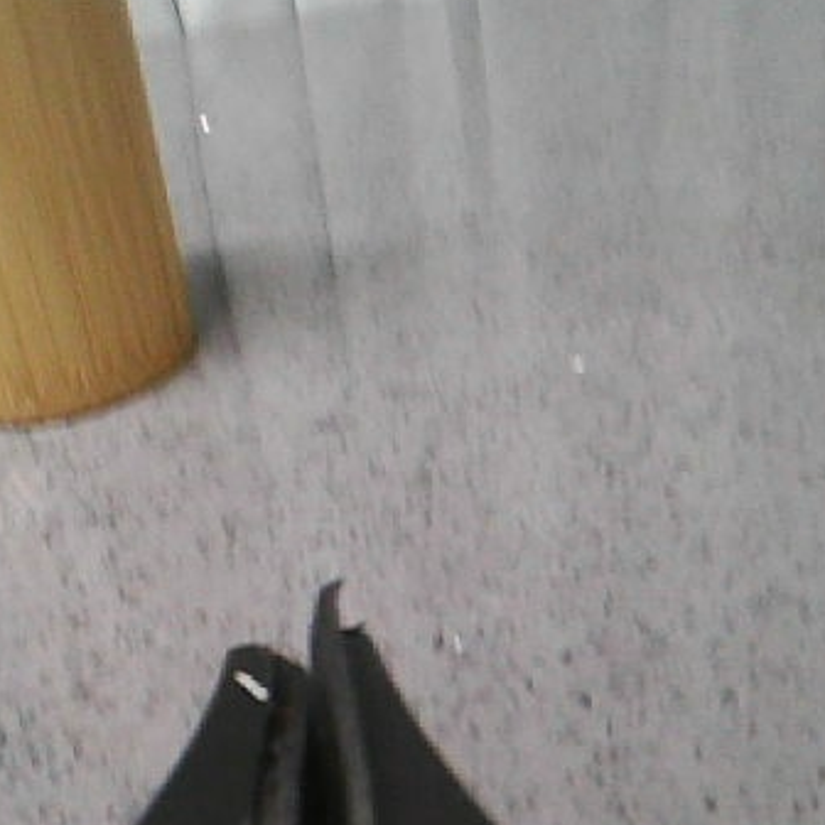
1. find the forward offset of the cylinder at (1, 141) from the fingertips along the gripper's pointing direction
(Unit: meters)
0.20
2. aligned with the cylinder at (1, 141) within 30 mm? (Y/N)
N
